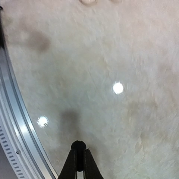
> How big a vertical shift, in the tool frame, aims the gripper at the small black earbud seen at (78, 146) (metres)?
Up by 0.004 m
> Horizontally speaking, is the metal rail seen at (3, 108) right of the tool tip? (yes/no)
No
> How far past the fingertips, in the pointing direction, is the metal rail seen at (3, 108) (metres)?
0.189 m
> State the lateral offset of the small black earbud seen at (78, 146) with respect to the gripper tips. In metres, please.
Left by 0.001 m
